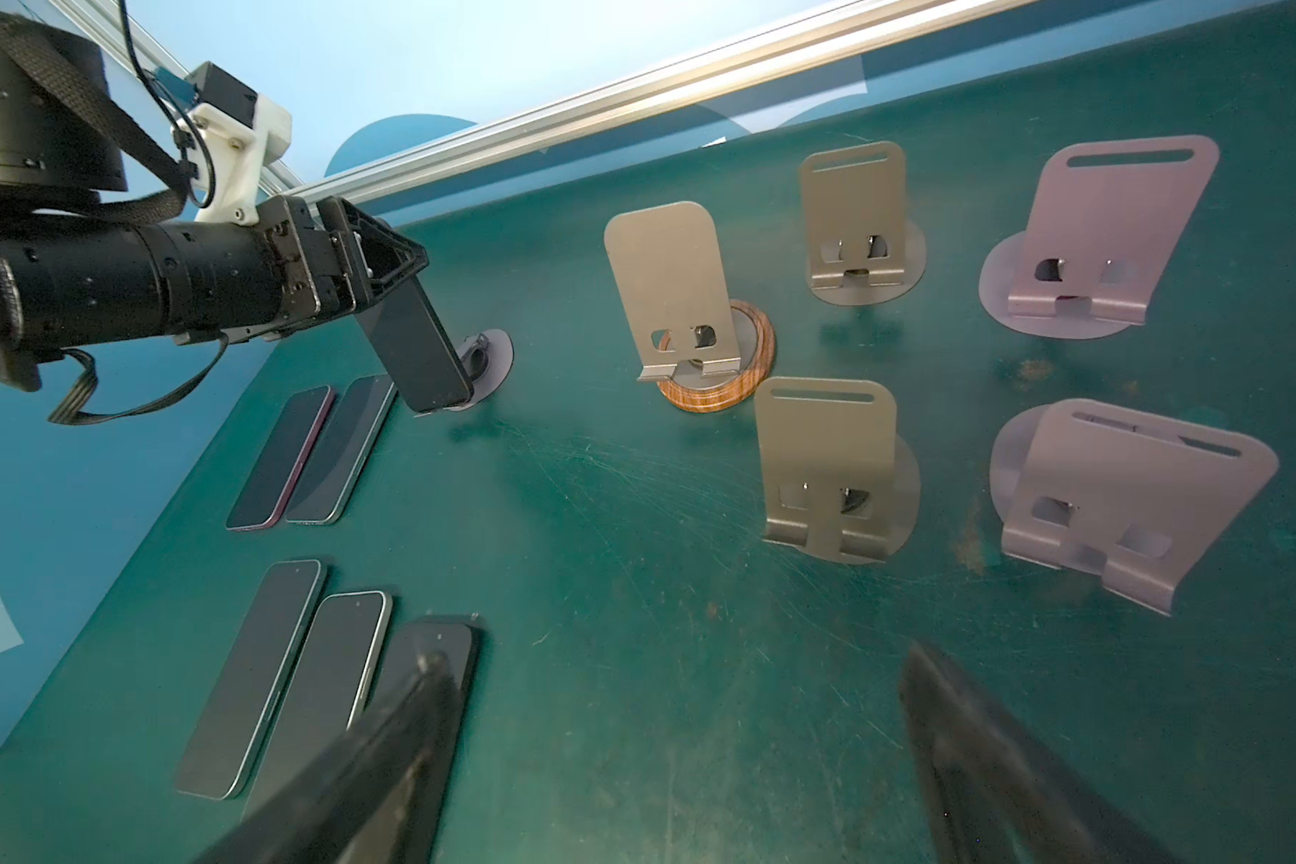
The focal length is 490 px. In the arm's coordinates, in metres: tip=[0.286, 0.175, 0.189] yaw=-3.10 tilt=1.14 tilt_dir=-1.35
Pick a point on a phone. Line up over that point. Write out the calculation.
Phone: pixel (419, 351)
Going straight down, the gripper lands at: (803, 736)
Gap right in the image: about -0.254 m
Gap up in the image: about 0.250 m
Image right, in the arm's axes = (cos(yaw), sin(yaw)) = (cos(-3.10), sin(-3.10)) = (-0.999, -0.042)
Image up, in the arm's axes = (-sin(yaw), cos(yaw)) = (0.042, -0.999)
Move = gap right * image right + gap up * image up = -0.254 * (-0.999, -0.042) + 0.250 * (0.042, -0.999) = (0.264, -0.239) m
Target = tip + move = (0.286, 0.175) + (0.264, -0.239) = (0.550, -0.064) m
Distance to move = sqrt(0.264^2 + (-0.239)^2) = 0.356 m
Already lined up (within 0.02 m)? 0.356 >= 0.02, so no
